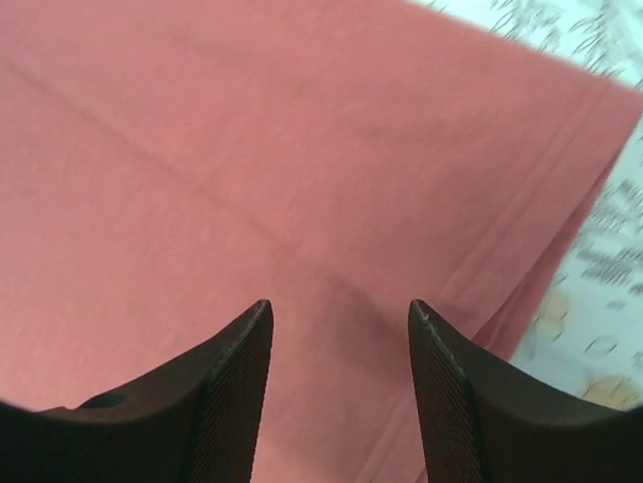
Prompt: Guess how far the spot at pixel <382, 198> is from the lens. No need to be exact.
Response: 19 cm

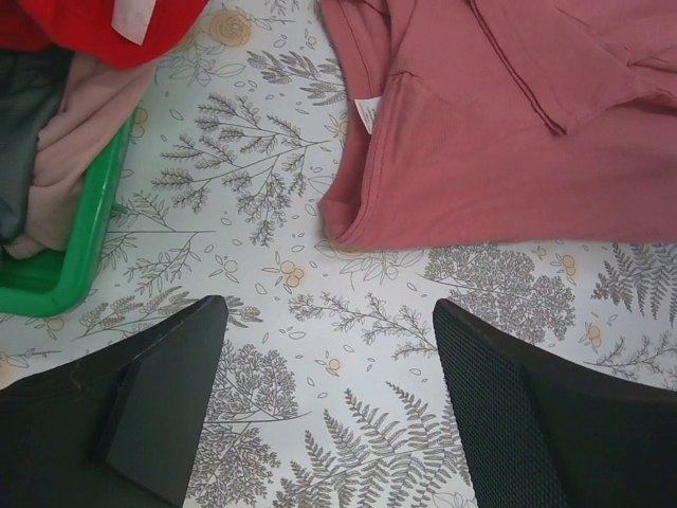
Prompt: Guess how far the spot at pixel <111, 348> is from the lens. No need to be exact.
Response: 9 cm

